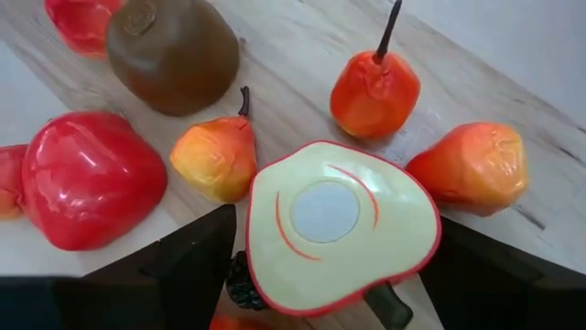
Reading the picture downward from its upper edge, which comes last, the brown fruit at (174, 53) or the large glossy red fruit at (92, 180)?
A. the large glossy red fruit
B. the brown fruit

A.

Sweeping left in the camera image, does the gripper travel toward or away from the large glossy red fruit at (92, 180)?
A. toward
B. away from

A.

Picture a shutter sliding up over the image from the bottom. Which gets covered first: the large glossy red fruit at (92, 180) or the brown fruit at (174, 53)?
A. the brown fruit
B. the large glossy red fruit

B.

